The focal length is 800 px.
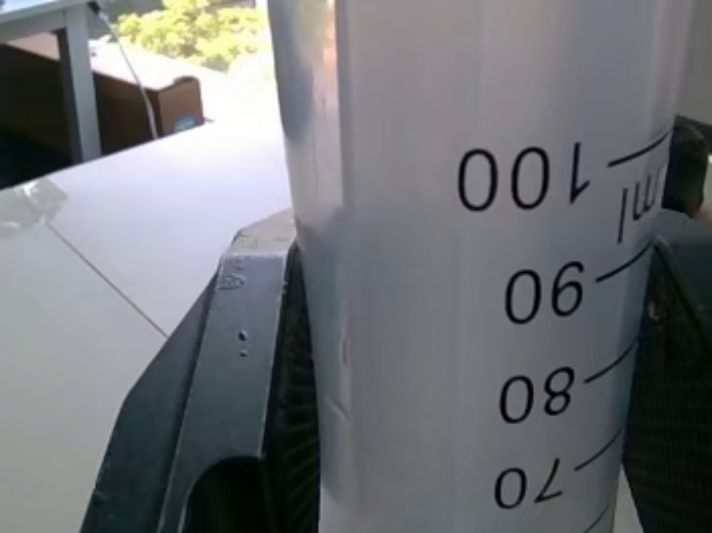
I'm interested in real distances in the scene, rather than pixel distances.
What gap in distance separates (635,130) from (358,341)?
0.099 ft

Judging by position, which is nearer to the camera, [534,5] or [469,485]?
[534,5]

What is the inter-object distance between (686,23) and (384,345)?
3.7 centimetres

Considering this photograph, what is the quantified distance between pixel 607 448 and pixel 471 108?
0.133 feet

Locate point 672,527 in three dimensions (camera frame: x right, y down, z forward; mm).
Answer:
(29, 24, 75)

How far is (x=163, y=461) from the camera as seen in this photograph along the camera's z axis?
2.46 inches

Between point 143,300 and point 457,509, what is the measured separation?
42.9 centimetres

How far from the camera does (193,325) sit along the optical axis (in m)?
0.073

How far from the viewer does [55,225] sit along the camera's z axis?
1.871 feet

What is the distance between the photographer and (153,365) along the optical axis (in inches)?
2.76

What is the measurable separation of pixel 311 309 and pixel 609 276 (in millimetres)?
28

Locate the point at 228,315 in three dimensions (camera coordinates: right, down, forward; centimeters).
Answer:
(-1.2, 0.4, 7.3)

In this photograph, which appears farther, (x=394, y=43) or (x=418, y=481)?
(x=418, y=481)

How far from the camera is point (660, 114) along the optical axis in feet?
0.217

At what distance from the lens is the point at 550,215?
64mm

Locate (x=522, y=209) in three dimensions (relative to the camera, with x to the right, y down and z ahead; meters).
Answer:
(0.013, -0.005, 0.063)

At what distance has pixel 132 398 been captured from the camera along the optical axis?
0.223 feet

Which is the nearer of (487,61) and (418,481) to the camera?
(487,61)

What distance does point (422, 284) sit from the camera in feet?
0.221

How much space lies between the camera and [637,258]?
72 mm

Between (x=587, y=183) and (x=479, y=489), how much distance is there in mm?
32
